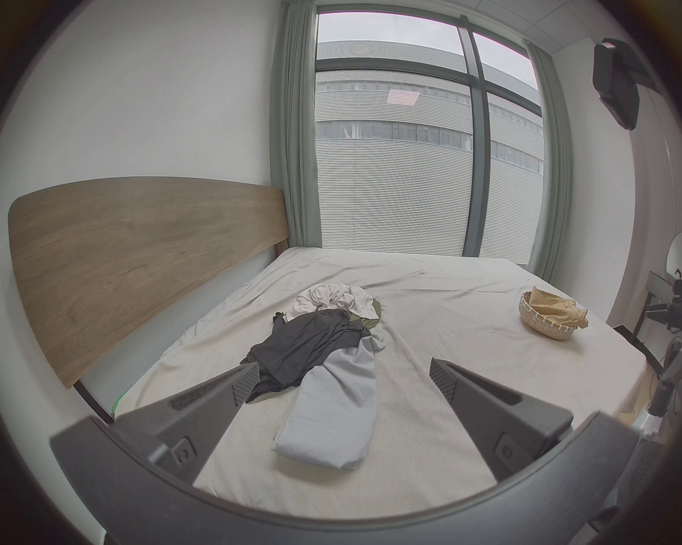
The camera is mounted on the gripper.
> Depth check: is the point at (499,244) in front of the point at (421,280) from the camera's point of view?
no
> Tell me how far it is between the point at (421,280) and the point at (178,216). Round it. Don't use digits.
one hundred six centimetres
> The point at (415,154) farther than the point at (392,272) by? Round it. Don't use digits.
thirty centimetres
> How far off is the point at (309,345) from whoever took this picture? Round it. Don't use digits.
forty-two centimetres
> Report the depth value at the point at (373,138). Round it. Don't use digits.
one hundred twenty-six centimetres
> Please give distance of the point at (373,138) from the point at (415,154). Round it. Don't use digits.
thirty-six centimetres
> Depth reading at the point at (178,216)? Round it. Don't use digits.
forty-seven centimetres
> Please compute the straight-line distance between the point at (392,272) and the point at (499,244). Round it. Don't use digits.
one hundred twenty-three centimetres
